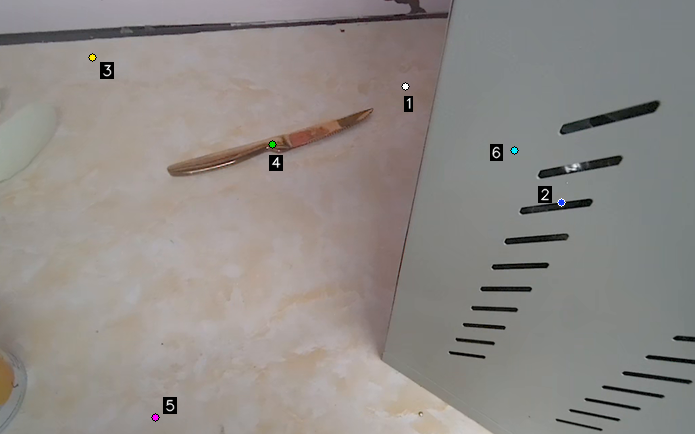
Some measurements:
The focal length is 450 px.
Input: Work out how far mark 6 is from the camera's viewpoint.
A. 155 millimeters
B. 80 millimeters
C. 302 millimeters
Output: A. 155 millimeters
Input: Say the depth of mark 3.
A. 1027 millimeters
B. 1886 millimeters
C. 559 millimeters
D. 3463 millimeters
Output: C. 559 millimeters
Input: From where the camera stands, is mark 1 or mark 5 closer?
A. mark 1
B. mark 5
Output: B. mark 5
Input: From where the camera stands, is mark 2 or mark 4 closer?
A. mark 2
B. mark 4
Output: A. mark 2
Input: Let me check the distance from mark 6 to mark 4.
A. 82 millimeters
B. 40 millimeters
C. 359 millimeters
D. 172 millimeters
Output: C. 359 millimeters
